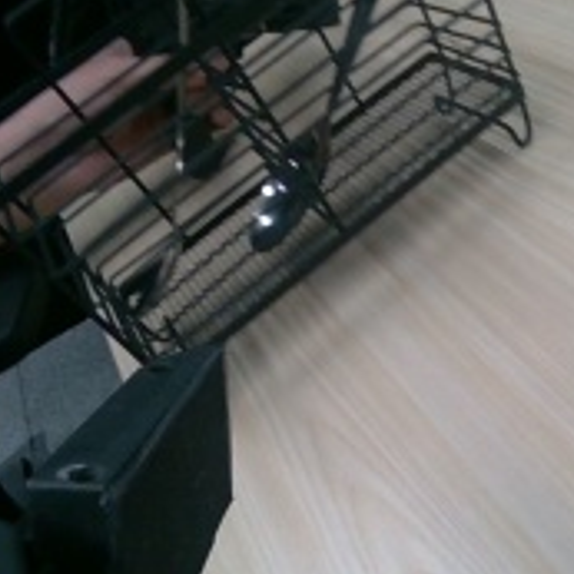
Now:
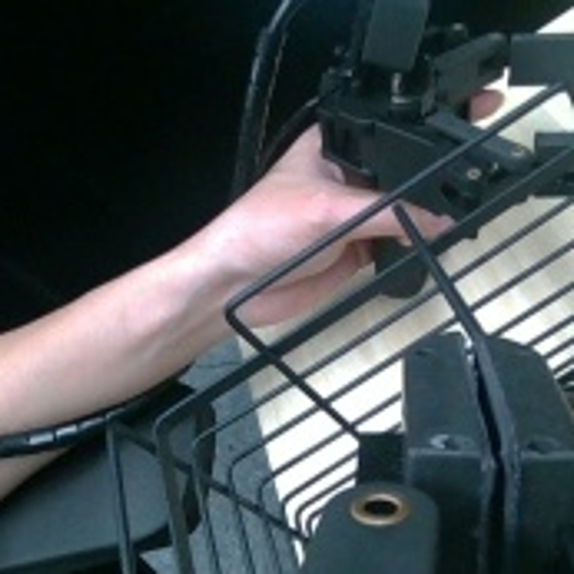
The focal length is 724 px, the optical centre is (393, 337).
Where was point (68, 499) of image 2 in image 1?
out of view
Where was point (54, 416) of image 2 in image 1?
out of view
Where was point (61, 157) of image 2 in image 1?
out of view
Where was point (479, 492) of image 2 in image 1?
on the gripper
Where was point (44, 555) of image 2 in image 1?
out of view
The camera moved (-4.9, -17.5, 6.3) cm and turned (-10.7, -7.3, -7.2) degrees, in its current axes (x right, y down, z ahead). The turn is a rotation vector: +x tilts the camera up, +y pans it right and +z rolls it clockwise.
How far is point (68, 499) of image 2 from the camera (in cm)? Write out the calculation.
Match in image 1: out of view, so can't triangulate
Estimated depth: about 34.4 cm
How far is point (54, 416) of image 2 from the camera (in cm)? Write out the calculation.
Match in image 1: out of view, so can't triangulate
Estimated depth: about 33.7 cm
